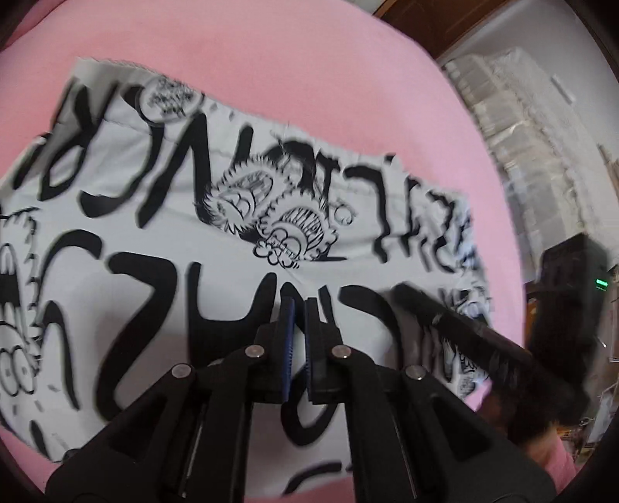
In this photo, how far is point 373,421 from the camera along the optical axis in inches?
1.93

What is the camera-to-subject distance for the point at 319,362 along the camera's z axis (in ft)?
0.258

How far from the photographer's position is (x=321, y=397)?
2.69 inches

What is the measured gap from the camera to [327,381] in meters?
0.072
